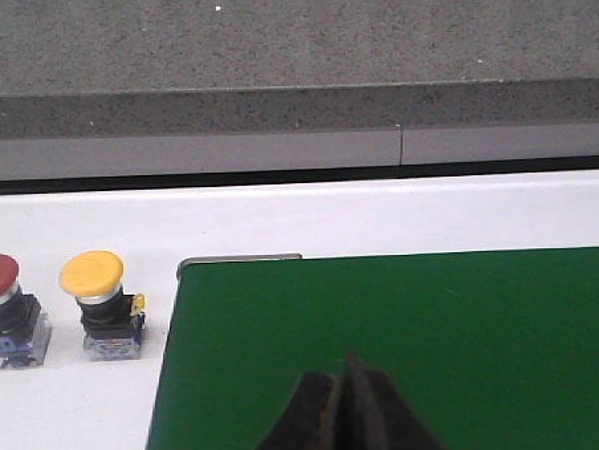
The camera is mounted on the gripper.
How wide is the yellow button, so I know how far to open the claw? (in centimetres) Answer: 3.6 centimeters
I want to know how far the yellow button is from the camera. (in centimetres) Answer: 40.2 centimeters
